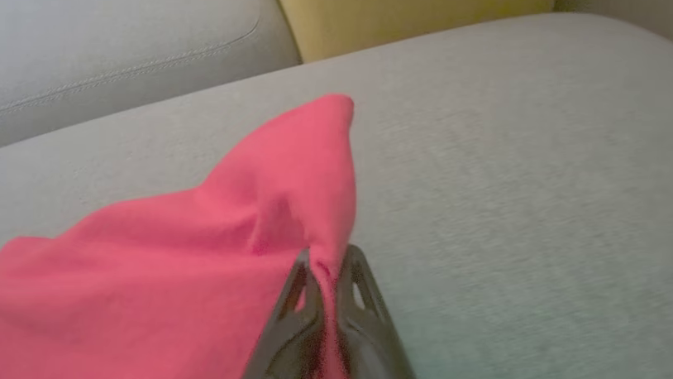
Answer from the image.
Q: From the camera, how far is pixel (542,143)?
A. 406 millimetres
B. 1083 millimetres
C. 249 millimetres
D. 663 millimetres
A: C
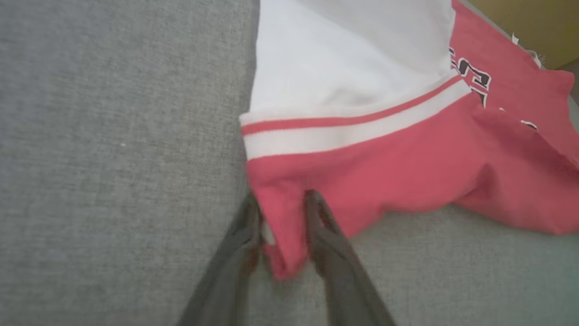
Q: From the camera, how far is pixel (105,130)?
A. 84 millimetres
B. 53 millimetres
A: A
